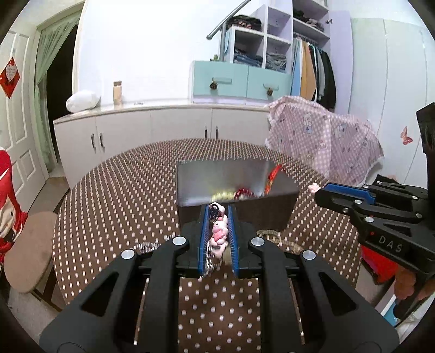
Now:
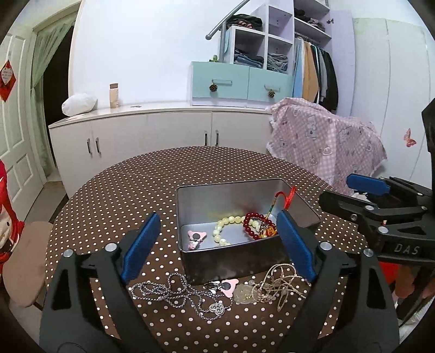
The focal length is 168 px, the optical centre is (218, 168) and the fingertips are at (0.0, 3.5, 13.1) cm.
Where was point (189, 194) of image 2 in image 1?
[187, 169]
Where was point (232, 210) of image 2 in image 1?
[225, 186]
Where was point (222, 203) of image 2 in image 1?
[216, 179]
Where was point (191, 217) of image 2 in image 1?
[189, 192]
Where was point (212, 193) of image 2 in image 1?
[208, 170]
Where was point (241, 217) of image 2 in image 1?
[233, 194]
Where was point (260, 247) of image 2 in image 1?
[245, 211]
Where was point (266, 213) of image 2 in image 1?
[256, 191]
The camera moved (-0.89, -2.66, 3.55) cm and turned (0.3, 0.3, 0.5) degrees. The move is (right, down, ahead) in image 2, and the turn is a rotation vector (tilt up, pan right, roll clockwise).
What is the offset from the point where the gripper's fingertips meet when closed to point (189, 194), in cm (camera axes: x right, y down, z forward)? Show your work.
Same point in image 1: (187, 169)
Lens distortion: small
With the camera's turn undone = (187, 169) rotated by (-0.3, -0.3, -0.5) degrees = (186, 170)
Shift in y = 170 - 194 = -24 px
Pixels from centre = 170 - 168 = 2 px
Depth = (focal length * move down - pixels from centre * move ahead) / shift = (168 * (-2.66) - 2 * 3.55) / (-24) = (-446.88 - 7.1) / (-24) = -453.98 / (-24) = 18.9 cm
Right of the camera = (x - centre x) * depth / focal length = (189 - 218) * 18.9 / 168 = -3.3 cm
Down from the camera = (y - centre y) * depth / focal length = (194 - 168) * 18.9 / 168 = 2.9 cm
From the fingertips = (right, down, depth) - fingertips = (-3.3, 2.9, 18.9) - (0.0, 3.5, 13.1) = (-3.3, -0.6, 5.8) cm
Between the fingers? no
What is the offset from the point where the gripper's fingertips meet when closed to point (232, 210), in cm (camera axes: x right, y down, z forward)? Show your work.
Same point in image 1: (225, 186)
Lens distortion: small
With the camera's turn undone = (225, 186) rotated by (-0.3, -0.3, -0.5) degrees = (224, 187)
Shift in y = 187 - 210 = -23 px
Pixels from centre = 187 - 168 = 19 px
Depth = (focal length * move down - pixels from centre * move ahead) / shift = (168 * (-2.66) - 19 * 3.55) / (-23) = (-446.88 - 67.45) / (-23) = -514.33 / (-23) = 22.4 cm
Right of the camera = (x - centre x) * depth / focal length = (232 - 218) * 22.4 / 168 = 1.9 cm
Down from the camera = (y - centre y) * depth / focal length = (210 - 168) * 22.4 / 168 = 5.6 cm
From the fingertips = (right, down, depth) - fingertips = (1.9, 5.6, 22.4) - (0.0, 3.5, 13.1) = (1.9, 2.1, 9.3) cm
Between the fingers? no
